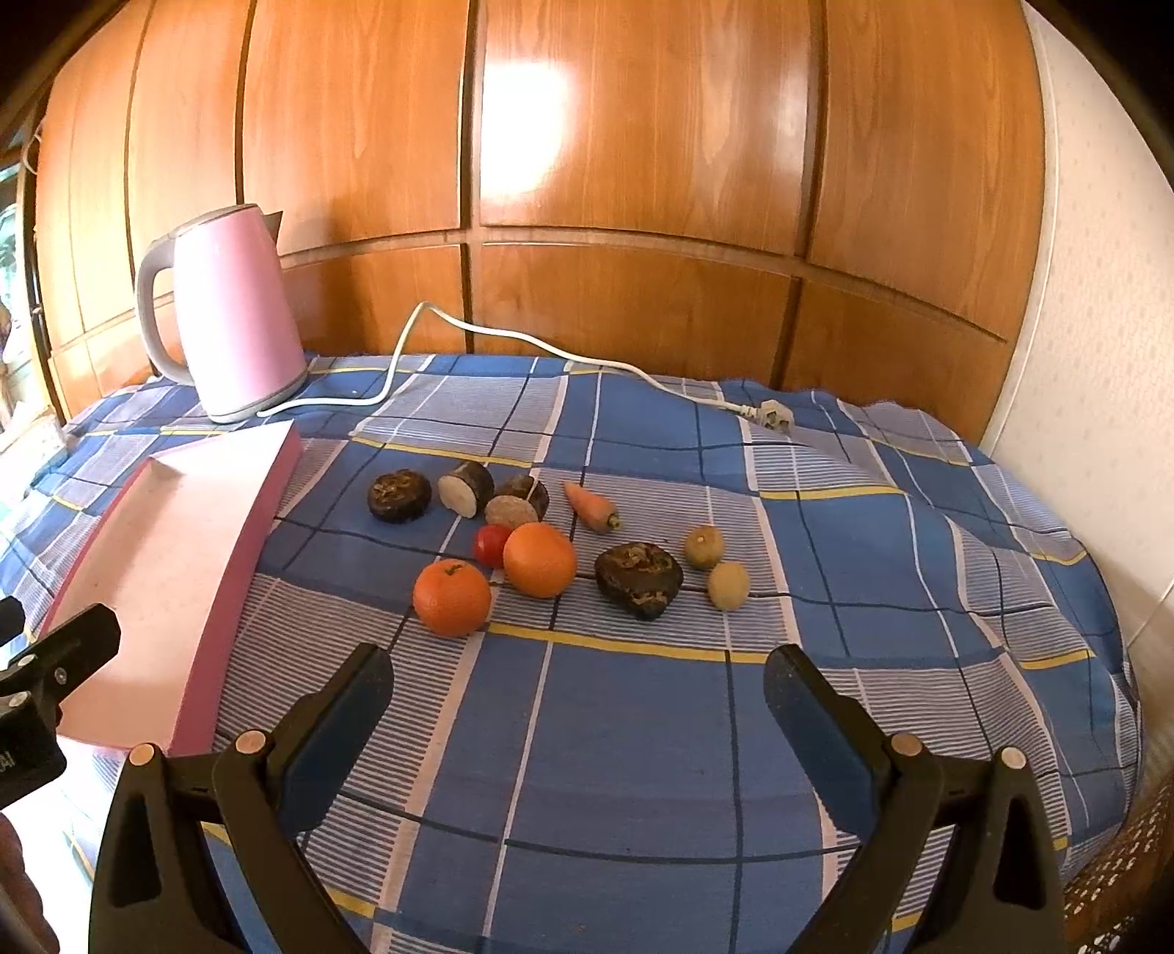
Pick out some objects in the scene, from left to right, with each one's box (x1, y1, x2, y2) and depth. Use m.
- pink electric kettle: [136, 203, 307, 423]; 0.351 m
- white power cord: [256, 301, 793, 429]; 0.395 m
- dark brown mushroom: [367, 469, 431, 523]; 0.276 m
- orange fruit: [412, 558, 492, 637]; 0.204 m
- cut brown root vegetable: [437, 461, 494, 519]; 0.282 m
- red cherry tomato: [473, 525, 512, 569]; 0.254 m
- cut brown root vegetable: [485, 475, 550, 530]; 0.262 m
- orange fruit: [503, 522, 577, 599]; 0.229 m
- cut brown root vegetable: [563, 481, 621, 534]; 0.285 m
- dark brown mushroom: [594, 542, 683, 621]; 0.229 m
- small yellow-green fruit: [683, 525, 725, 570]; 0.259 m
- small yellow-green fruit: [707, 561, 751, 611]; 0.237 m

